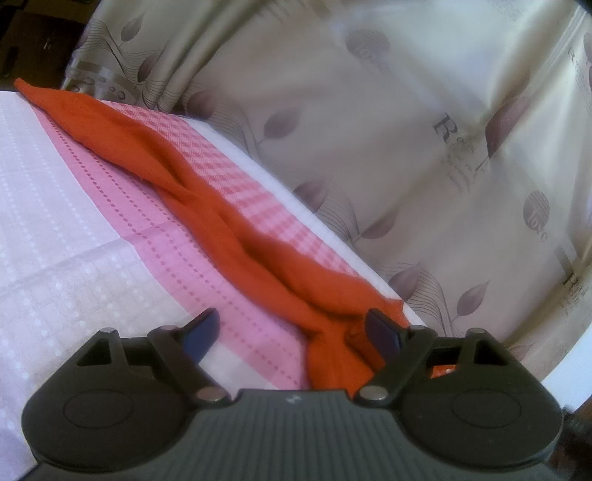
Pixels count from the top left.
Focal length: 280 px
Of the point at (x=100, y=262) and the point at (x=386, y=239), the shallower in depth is the point at (x=100, y=262).
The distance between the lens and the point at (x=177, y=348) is 0.079 m.
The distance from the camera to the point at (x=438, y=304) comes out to 0.508 m.
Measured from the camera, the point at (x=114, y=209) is 0.166 m away.
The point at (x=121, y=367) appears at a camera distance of 0.061 m.
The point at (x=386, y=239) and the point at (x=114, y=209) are 0.461 m apart.
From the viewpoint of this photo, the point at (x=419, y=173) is 0.487 m away.
